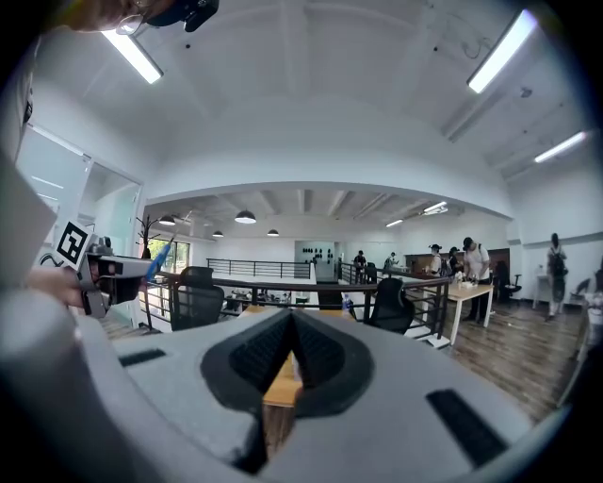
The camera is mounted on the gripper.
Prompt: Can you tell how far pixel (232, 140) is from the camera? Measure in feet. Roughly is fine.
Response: about 5 feet

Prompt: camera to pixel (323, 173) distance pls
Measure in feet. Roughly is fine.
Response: about 5 feet

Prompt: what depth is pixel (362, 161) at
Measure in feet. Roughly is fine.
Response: about 5 feet

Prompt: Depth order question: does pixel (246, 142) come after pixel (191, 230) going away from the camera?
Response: no

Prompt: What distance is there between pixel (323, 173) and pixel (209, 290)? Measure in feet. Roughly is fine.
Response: about 5 feet

